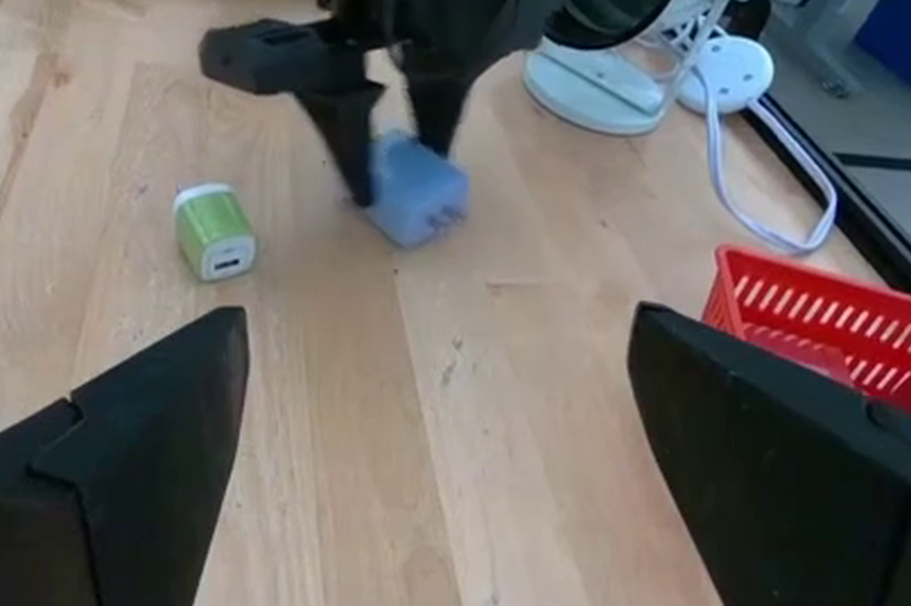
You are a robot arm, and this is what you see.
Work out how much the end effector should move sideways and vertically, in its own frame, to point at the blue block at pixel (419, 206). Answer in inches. right: 0.6 in; down: 2.7 in
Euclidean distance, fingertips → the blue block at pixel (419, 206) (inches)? about 9.7 in
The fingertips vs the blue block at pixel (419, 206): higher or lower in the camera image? lower
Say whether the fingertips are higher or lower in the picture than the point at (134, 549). higher
